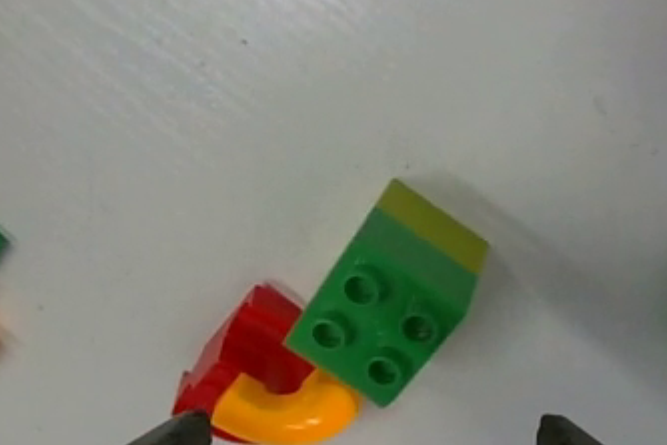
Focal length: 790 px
From the camera's view, to catch the green cube @ 387,303 before it topples sideways into the orange arch @ 267,399, put the support on its left or right side? Answer in JSON.
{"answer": "left"}
If a scanner bar swept this photo starting at its right side, which would it pass over sooner, the green cube @ 387,303 or the orange arch @ 267,399? Answer in JSON.
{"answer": "the green cube"}
